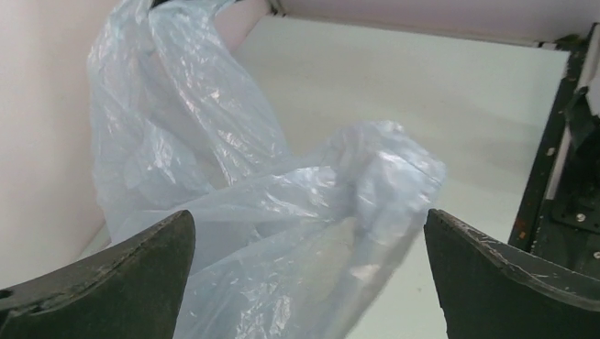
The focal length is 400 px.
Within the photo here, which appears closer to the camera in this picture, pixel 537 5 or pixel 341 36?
pixel 537 5

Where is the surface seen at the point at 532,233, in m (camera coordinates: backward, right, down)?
(-0.548, 0.332, 0.091)

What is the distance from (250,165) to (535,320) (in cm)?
19.1

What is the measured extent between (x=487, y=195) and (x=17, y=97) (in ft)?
2.456

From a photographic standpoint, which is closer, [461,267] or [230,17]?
[461,267]

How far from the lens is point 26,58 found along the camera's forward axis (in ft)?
2.051

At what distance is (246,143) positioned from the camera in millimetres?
249

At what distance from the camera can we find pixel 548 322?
70 mm

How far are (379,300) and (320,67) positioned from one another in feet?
1.676

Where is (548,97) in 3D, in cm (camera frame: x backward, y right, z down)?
(-65.0, 42.1, -12.2)

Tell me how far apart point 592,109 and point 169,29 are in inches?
18.79

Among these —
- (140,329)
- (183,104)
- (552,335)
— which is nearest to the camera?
(552,335)

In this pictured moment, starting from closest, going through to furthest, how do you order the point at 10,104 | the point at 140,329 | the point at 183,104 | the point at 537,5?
1. the point at 140,329
2. the point at 183,104
3. the point at 10,104
4. the point at 537,5

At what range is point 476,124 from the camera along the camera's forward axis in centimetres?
66.5

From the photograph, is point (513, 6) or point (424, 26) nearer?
point (513, 6)

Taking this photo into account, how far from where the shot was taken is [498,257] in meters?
0.093

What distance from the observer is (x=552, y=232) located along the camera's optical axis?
533 mm

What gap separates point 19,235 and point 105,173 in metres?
0.540

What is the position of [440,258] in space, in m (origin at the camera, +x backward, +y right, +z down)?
(-0.130, 0.047, 0.030)

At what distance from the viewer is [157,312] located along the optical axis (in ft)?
0.374

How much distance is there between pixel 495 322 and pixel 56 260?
84.4 centimetres

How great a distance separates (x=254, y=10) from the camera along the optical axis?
101.2 centimetres

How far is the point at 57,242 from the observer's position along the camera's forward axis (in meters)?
0.743
